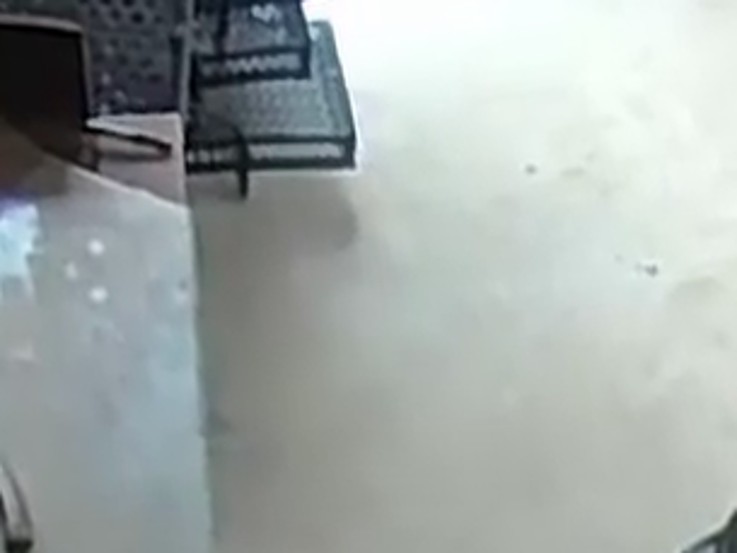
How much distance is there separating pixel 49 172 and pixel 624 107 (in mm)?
1080

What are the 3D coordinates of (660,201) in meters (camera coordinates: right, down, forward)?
(0.253, -0.065, 1.653)

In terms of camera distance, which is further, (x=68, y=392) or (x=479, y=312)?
(x=479, y=312)

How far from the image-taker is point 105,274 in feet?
2.36

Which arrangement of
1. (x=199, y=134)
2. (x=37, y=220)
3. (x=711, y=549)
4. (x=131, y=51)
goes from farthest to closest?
(x=199, y=134) > (x=711, y=549) > (x=131, y=51) > (x=37, y=220)

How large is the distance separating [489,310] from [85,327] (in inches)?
33.51

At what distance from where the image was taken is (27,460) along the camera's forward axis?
637 mm

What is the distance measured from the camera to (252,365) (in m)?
1.42

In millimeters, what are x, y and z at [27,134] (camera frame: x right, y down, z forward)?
(-144, -61, 784)

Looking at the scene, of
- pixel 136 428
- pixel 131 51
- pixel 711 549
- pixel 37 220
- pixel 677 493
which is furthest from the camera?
pixel 677 493

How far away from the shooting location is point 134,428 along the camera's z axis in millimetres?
662

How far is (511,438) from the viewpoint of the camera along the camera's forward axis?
1433 mm

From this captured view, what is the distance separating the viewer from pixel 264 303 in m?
1.49

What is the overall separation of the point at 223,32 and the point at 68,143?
2.415 feet

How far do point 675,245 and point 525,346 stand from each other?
0.623 ft

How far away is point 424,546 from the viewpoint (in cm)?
132.9

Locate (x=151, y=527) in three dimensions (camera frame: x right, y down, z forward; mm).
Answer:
(-73, 84, 625)

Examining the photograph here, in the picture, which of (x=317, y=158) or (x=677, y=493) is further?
(x=317, y=158)

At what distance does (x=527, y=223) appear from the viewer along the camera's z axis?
1.62 meters

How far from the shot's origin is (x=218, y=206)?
156.5 centimetres

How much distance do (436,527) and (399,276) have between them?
0.867ft

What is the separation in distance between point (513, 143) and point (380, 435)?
0.41m

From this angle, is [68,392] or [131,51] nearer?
[68,392]
